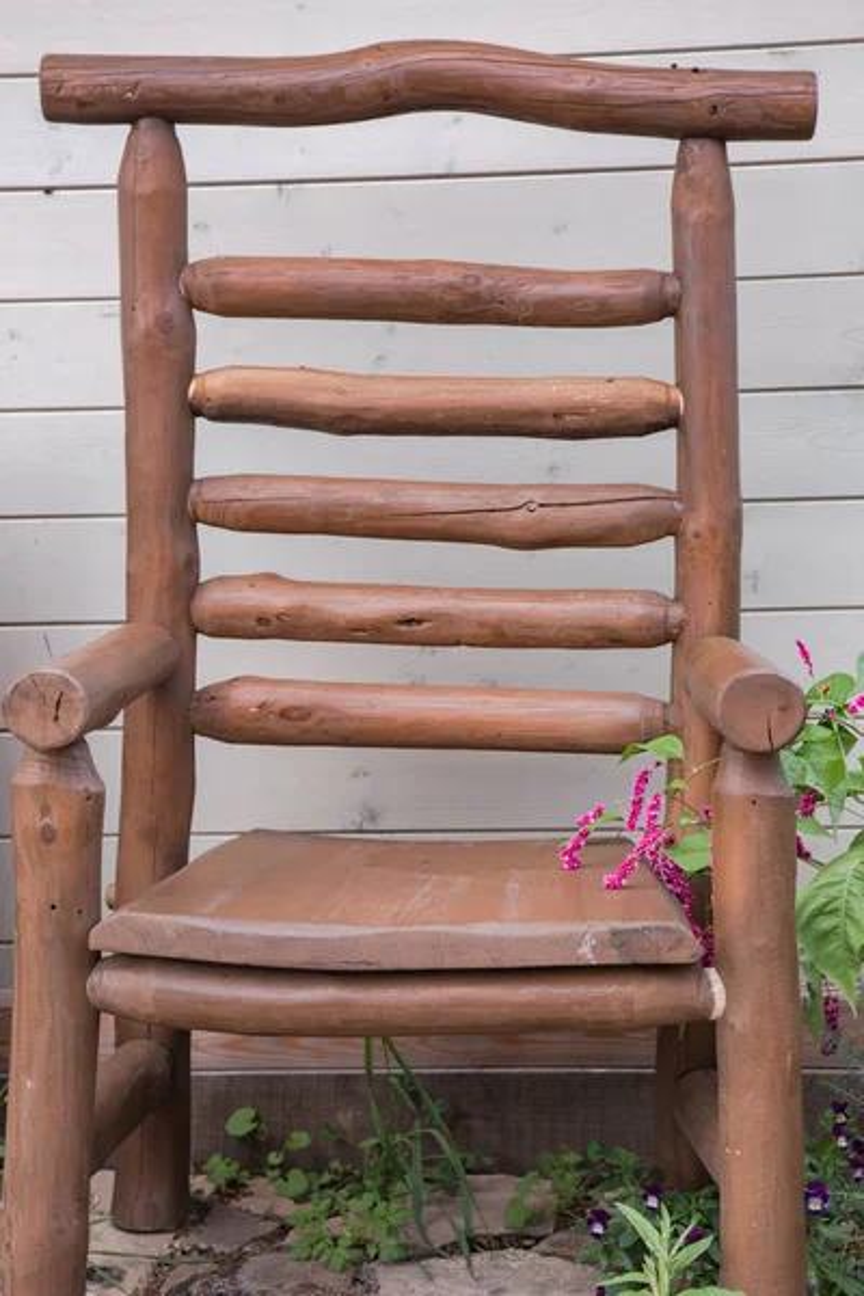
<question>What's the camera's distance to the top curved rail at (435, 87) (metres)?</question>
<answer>In this image, the depth of the top curved rail at (435, 87) is roughly 2.16 m.</answer>
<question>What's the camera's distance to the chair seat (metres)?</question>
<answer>In this image, the depth of the chair seat is roughly 1.87 m.</answer>
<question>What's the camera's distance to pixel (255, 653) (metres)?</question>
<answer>In this image, the depth of pixel (255, 653) is roughly 2.48 m.</answer>
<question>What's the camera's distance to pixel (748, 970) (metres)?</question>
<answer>In this image, the depth of pixel (748, 970) is roughly 1.80 m.</answer>
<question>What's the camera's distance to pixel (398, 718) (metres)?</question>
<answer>In this image, the depth of pixel (398, 718) is roughly 2.16 m.</answer>
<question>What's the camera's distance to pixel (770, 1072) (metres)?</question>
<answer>In this image, the depth of pixel (770, 1072) is roughly 1.80 m.</answer>
